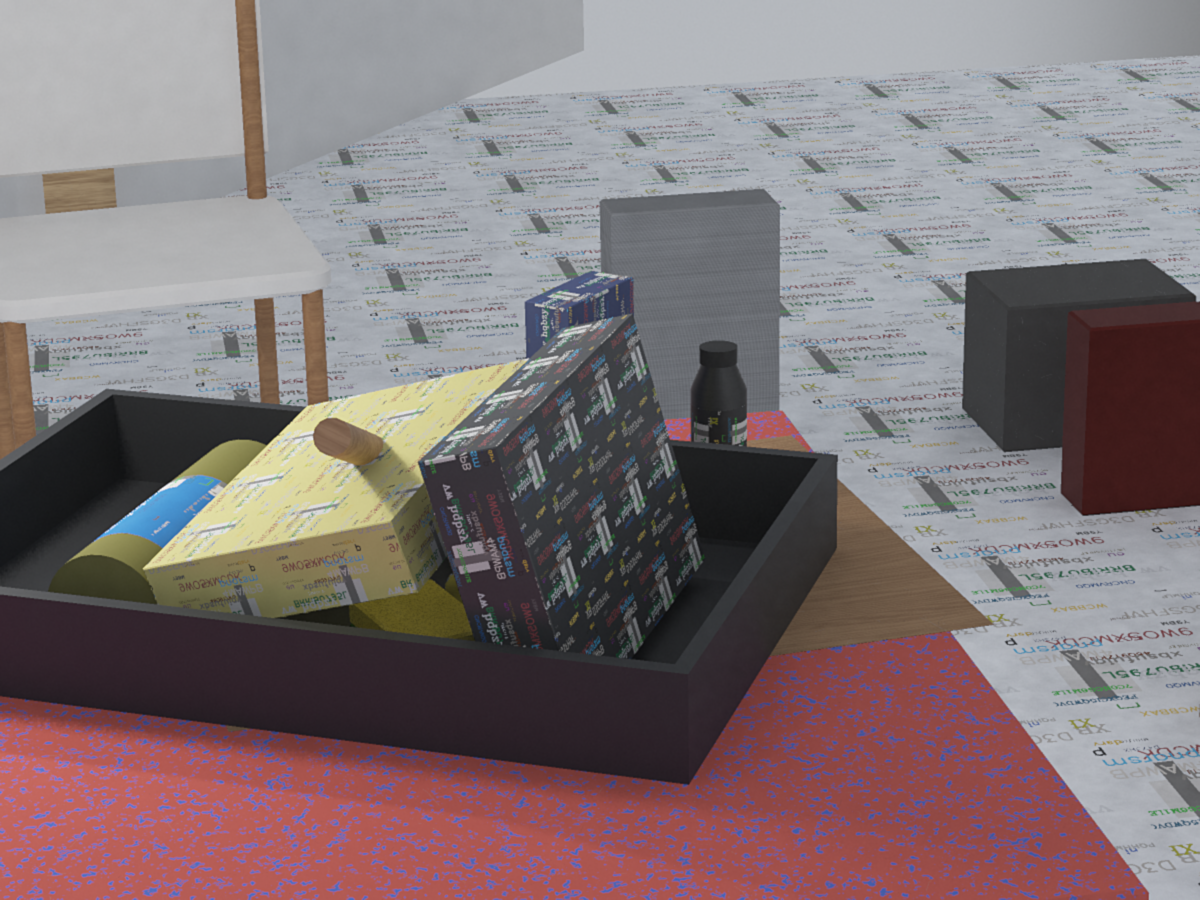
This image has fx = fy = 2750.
**What is the depth value of the box at pixel x=324, y=511? In centimetres, please.**
180 cm

**Compute the depth of the spot at pixel x=3, y=478 in camera coordinates. In centimetres, please.**
204 cm

**How much is the distance from the box at pixel x=324, y=511 to the bottle at pixel x=718, y=396? In centimetres, please.**
44 cm

